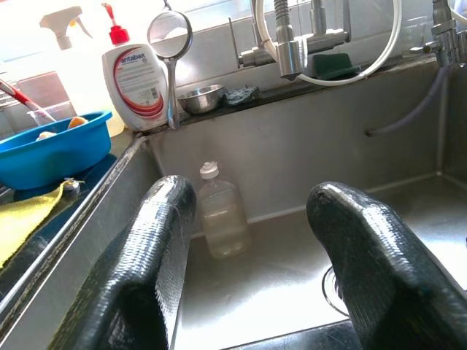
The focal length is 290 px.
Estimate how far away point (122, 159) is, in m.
0.38
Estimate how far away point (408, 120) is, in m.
0.54
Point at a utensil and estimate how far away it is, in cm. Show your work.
Pixel: (203, 100)
Opposite edges: (181, 105), (224, 95)
Span in the image = sqrt((224 - 181)^2 + (105 - 95)^2) = 44 px
Real span: about 7.5 cm
Depth = focal length * real span / span in the image = 290 * 7.5 / 44 = 49.4 cm
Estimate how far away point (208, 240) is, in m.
0.51
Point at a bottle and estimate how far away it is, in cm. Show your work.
Pixel: (222, 213)
Opposite edges: (201, 213), (241, 203)
Span in the image = sqrt((241 - 201)^2 + (213 - 203)^2) = 41 px
Real span: about 7.4 cm
Depth = focal length * real span / span in the image = 290 * 7.4 / 41 = 52.3 cm
